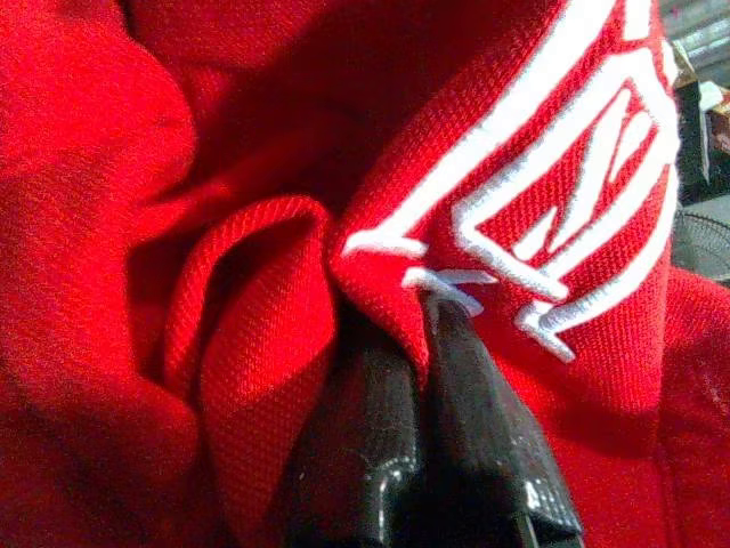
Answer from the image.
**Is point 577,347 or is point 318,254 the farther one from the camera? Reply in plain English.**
Point 577,347, by depth.

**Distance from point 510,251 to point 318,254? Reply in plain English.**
The distance is about 3.7 cm.

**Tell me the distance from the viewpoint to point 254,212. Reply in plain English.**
Maybe 6.7 cm.

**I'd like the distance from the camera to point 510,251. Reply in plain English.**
Its depth is about 8.4 cm.

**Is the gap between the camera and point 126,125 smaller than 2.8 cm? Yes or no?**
No.

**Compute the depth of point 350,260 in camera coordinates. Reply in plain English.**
It's 7.1 cm away.

